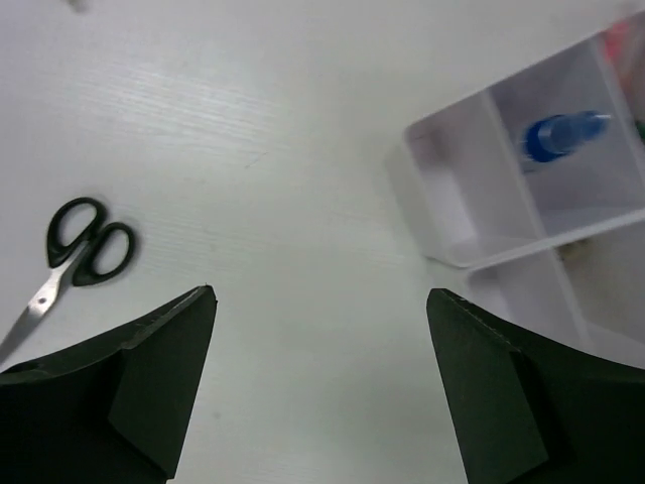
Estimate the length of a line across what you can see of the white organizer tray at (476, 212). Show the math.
Real size: about 14.8 cm
Edges: (405, 211), (632, 123)
Size in the image = sqrt((632 - 405)^2 + (211 - 123)^2) = 243 px
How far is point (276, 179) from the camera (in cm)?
30.5
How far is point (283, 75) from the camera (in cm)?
30.3
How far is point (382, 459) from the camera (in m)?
0.315
